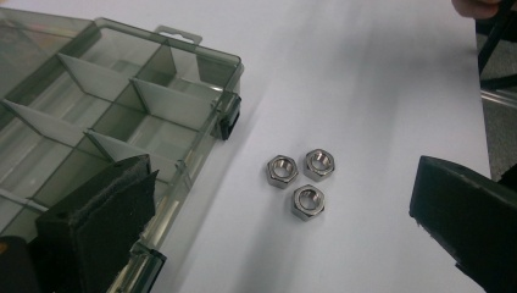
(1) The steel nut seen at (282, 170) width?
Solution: Approx. 0.9 inches
